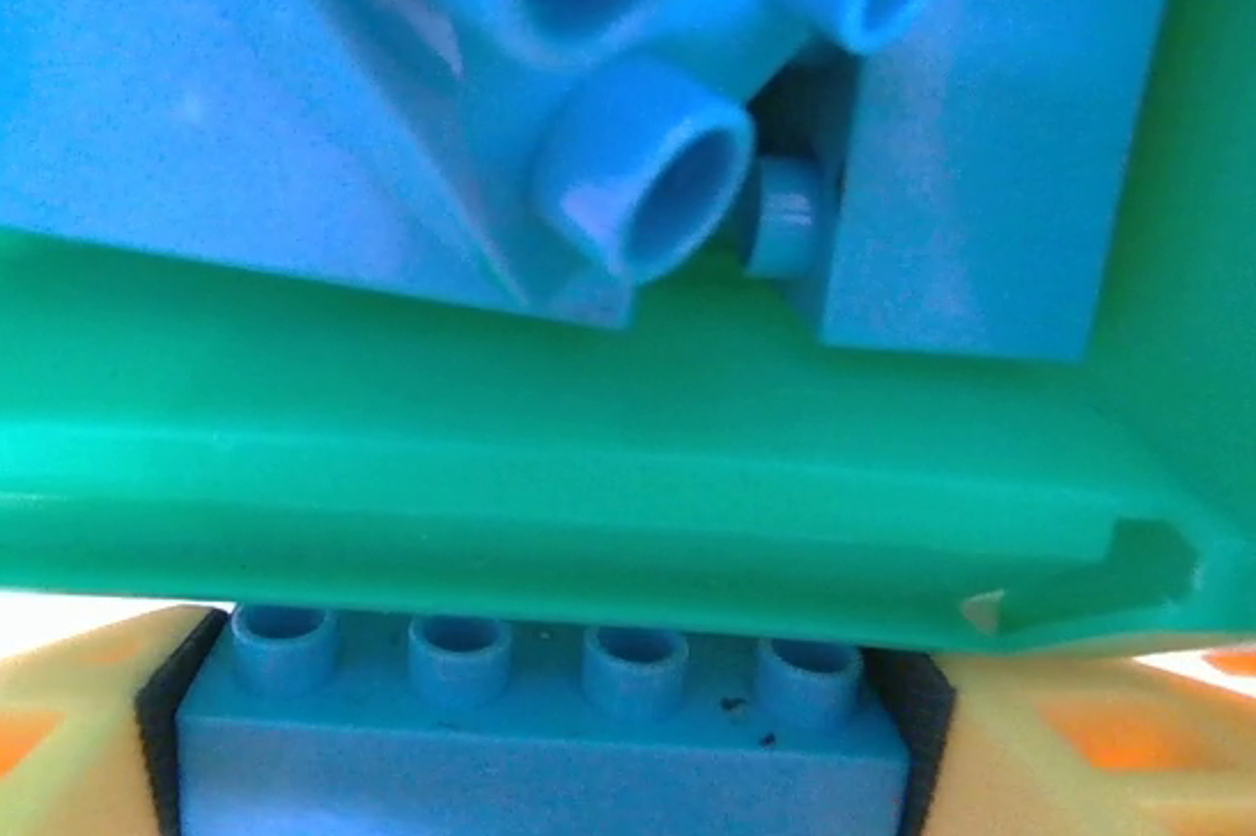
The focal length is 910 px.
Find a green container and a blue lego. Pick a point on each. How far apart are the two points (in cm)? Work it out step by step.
Green container: pixel (56, 416), depth: about 5.6 cm
Blue lego: pixel (338, 733), depth: about 7.7 cm
Difference in the image plane: about 3.2 cm
Depth difference = 7.7 - 5.6 = 2.1 cm
Straight-line distance = sqrt(difference in the image plane^2 + depth difference^2) = sqrt(3.2^2 + 2.1^2) = 3.8 cm
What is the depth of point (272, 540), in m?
0.062
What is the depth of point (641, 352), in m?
0.063
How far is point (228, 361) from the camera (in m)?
0.061
